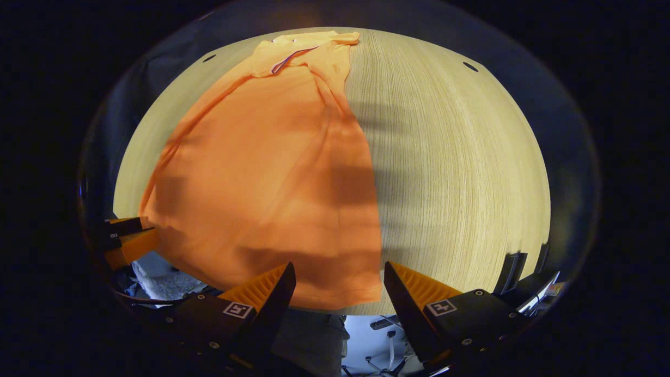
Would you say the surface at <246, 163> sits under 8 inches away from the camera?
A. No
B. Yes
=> B.
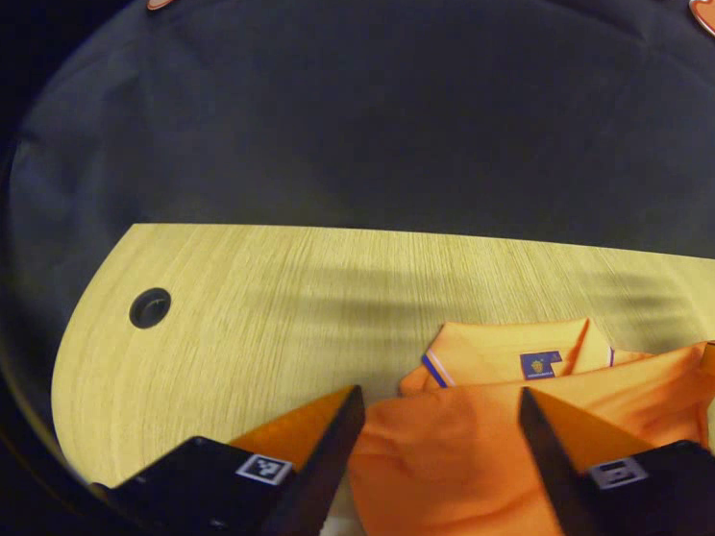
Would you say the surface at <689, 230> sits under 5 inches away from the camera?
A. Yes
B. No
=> B.
